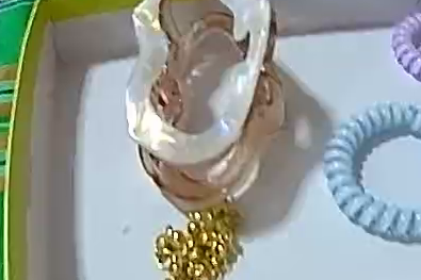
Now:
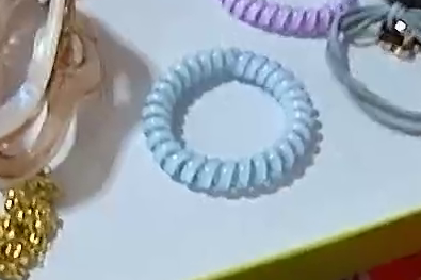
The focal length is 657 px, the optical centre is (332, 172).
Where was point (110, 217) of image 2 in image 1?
[290, 249]
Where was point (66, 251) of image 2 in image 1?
[244, 276]
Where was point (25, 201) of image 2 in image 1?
[210, 225]
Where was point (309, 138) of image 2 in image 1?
out of view
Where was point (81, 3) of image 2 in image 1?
[276, 46]
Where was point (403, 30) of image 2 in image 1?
out of view
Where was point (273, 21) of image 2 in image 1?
out of view
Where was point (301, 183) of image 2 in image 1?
out of view
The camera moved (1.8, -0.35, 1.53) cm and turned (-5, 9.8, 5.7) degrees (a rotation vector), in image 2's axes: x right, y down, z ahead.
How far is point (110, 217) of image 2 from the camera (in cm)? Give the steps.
In image 1: (290, 249)
Lens distortion: too large to triangulate
Depth by eye ≈ 18.0 cm
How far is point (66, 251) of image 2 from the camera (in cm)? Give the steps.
In image 1: (244, 276)
Lens distortion: too large to triangulate
Depth by eye ≈ 17.1 cm
